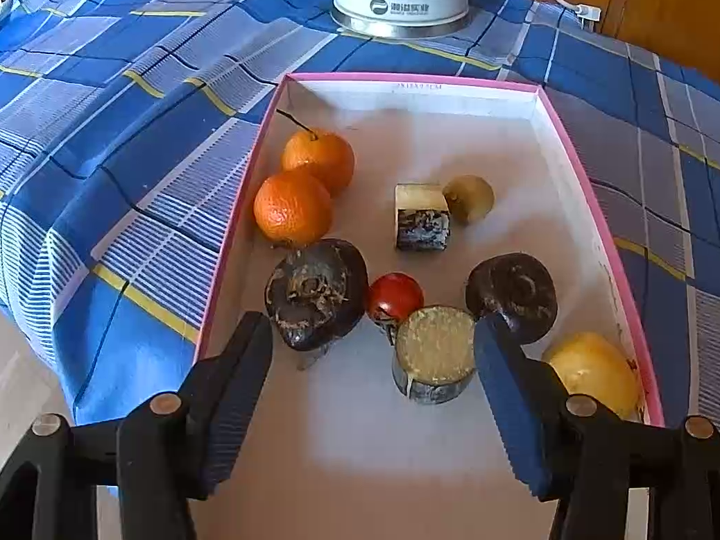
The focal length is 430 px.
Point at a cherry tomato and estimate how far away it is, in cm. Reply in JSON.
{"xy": [395, 295], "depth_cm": 17.7}
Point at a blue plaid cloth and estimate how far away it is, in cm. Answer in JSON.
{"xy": [87, 132], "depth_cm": 28.2}
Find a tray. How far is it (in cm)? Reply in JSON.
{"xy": [365, 505], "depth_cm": 13.7}
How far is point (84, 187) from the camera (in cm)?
21.9
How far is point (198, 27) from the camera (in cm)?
38.4
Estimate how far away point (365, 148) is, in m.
0.276
